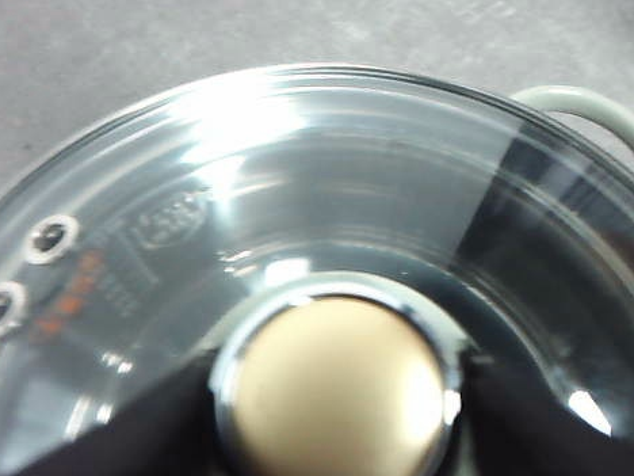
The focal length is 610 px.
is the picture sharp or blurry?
it's fairly blurry, especially around the knob close to the camera.
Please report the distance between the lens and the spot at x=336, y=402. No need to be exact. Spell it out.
Eleven centimetres
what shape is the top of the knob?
round, like a disc
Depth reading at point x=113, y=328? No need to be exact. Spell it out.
Twenty centimetres
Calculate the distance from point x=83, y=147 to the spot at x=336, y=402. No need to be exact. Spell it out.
Thirteen centimetres
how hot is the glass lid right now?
can't tell from a photo
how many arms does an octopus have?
an octopus has eight arms.
